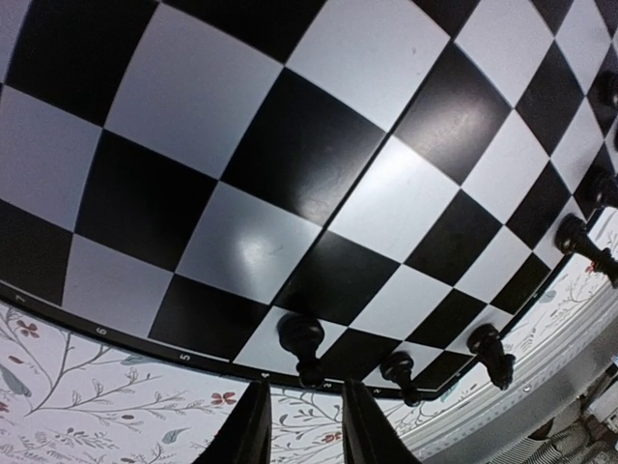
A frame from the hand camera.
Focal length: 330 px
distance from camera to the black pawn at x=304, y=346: 103 millimetres
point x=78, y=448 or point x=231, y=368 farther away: Point x=78, y=448
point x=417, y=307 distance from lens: 121 millimetres
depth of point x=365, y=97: 75 millimetres
